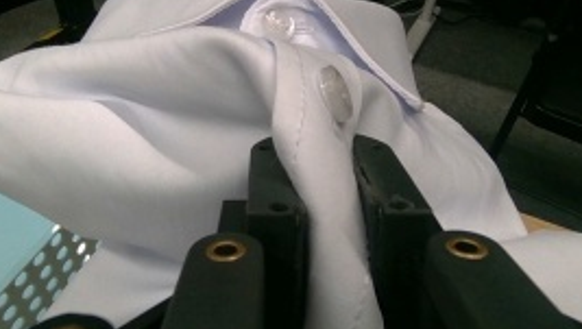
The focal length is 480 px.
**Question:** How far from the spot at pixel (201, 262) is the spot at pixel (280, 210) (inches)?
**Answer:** The distance is about 0.7 in.

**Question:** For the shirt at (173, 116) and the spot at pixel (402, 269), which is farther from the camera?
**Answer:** My answer is the shirt at (173, 116).

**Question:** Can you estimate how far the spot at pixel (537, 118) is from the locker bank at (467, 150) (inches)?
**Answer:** I'd need a view that shows the locker bank, and this one doesn't.

